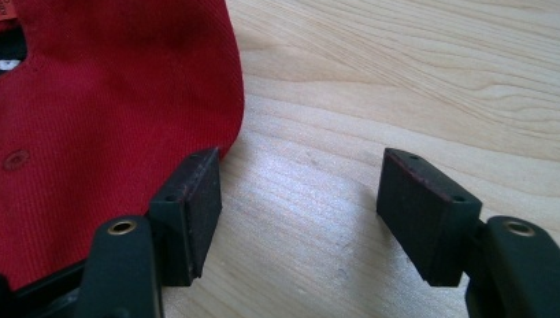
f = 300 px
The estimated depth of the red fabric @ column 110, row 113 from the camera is 4.2 in.
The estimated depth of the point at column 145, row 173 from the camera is 3.8 in.
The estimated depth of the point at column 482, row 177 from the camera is 4.5 in.
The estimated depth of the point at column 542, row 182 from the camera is 4.4 in.
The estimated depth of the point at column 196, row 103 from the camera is 4.1 in.
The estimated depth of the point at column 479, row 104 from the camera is 5.2 in.
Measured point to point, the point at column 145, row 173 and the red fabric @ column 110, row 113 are 1.2 in apart.
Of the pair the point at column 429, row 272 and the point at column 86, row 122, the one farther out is the point at column 86, row 122.
